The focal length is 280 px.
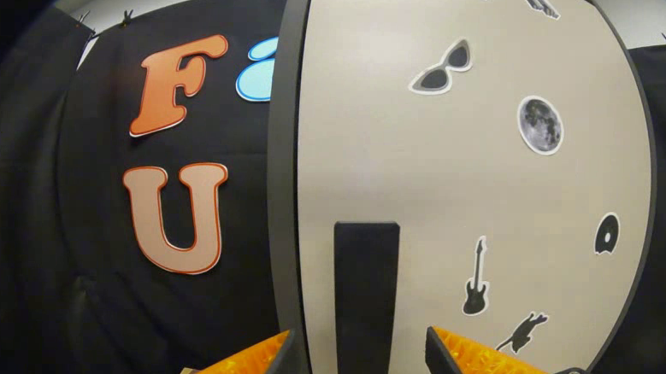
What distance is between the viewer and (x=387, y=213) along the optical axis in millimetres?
151

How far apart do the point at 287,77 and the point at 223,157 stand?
1.539 feet

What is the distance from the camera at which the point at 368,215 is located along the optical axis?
15.1cm

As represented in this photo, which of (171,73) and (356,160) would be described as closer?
(356,160)

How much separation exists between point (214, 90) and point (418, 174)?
1.968 feet

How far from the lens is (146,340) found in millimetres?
544

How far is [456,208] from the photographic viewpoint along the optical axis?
0.150 metres

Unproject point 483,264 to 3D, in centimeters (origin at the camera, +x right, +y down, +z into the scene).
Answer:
(9.4, 5.4, 15.1)

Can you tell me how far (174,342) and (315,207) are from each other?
0.725 metres

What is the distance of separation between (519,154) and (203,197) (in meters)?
0.574

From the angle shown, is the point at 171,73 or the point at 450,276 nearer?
the point at 450,276

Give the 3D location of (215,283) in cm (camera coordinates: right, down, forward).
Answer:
(-27.1, 23.8, 56.0)

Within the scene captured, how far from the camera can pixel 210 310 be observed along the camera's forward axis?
558mm

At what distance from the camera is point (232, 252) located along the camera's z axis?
0.561 meters

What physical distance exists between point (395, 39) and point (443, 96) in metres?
0.050

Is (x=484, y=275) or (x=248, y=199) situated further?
(x=248, y=199)

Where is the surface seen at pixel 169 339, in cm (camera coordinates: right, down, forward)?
(-45.6, 43.9, 54.4)

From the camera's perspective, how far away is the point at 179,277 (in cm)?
55.9

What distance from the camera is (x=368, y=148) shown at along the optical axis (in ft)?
0.491

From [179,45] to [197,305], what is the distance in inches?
30.81

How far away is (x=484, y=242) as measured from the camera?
0.493ft
